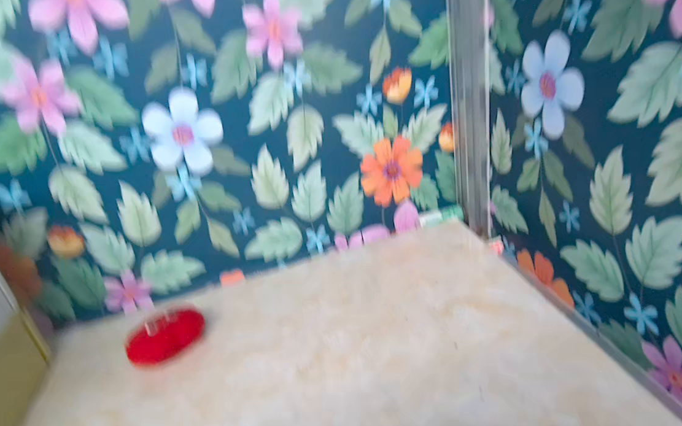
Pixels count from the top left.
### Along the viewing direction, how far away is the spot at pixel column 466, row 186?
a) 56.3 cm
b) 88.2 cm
a)

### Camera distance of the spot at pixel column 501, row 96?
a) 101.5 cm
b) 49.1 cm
b)

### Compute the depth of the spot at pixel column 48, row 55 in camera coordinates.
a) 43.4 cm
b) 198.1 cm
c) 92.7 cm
a)

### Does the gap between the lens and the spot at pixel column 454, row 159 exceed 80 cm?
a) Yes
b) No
b)

